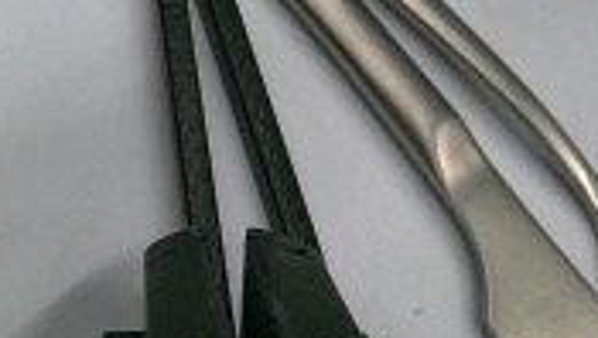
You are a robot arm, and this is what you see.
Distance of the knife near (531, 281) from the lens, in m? approximately 0.133 metres
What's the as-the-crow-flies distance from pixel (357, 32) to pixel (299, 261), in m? approximately 0.070 metres
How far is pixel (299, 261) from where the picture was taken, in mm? approximately 89 millimetres
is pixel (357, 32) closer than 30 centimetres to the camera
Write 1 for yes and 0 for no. 1
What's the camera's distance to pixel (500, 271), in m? approximately 0.132 metres
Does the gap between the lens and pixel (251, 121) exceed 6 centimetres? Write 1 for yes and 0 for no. 1
